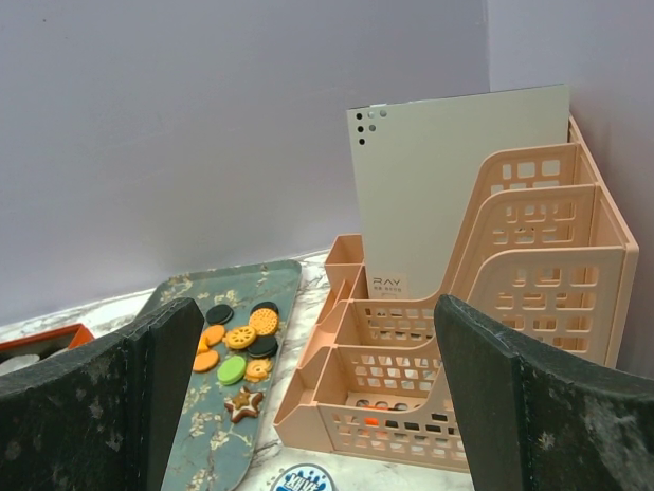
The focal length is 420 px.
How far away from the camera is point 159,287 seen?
2.729ft

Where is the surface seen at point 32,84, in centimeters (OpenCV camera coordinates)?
(-46.7, -25.6, 65.5)

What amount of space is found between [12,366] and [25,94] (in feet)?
1.495

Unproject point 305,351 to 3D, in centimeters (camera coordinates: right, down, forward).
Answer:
(-2.9, 14.3, 55.4)

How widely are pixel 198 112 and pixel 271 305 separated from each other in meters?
0.342

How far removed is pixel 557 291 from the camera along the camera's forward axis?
0.266 meters

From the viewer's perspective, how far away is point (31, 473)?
6.8 centimetres

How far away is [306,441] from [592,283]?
1.131 ft

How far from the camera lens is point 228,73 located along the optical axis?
660 mm

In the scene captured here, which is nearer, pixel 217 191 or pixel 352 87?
pixel 352 87

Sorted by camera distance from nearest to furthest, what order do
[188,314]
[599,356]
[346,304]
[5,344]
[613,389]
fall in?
[613,389] < [188,314] < [599,356] < [346,304] < [5,344]

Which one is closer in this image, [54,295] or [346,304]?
[346,304]

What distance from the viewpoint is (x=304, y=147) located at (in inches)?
28.72

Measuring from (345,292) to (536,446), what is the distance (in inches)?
21.51

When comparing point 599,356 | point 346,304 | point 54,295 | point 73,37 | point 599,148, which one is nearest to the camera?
point 599,356

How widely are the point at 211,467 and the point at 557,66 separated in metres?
0.623

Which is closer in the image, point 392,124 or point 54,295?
point 392,124

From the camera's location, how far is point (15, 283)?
0.848 meters

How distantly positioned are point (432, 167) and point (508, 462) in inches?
16.77

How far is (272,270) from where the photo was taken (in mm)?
807

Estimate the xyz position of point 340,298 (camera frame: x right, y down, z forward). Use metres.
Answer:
(0.019, 0.077, 0.601)

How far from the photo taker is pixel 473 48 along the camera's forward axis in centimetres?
66.0

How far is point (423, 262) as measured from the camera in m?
0.532
